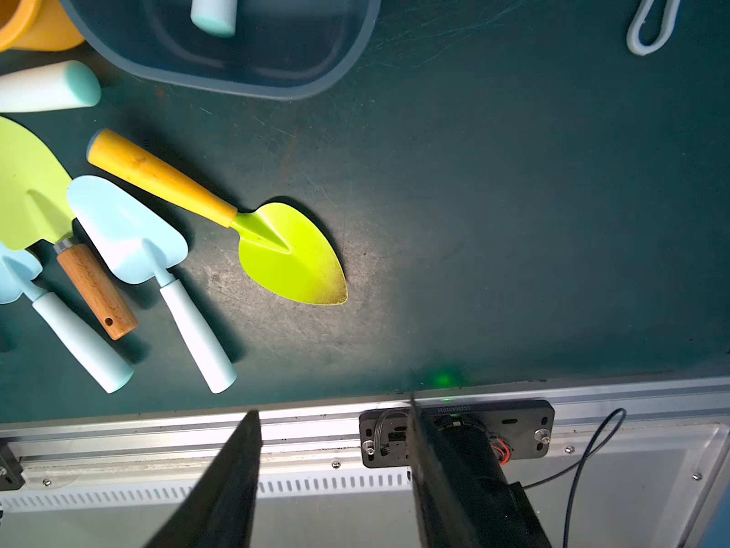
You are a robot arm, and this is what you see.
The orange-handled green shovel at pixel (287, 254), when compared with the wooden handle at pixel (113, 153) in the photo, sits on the right.
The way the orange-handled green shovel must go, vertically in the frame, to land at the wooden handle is up.
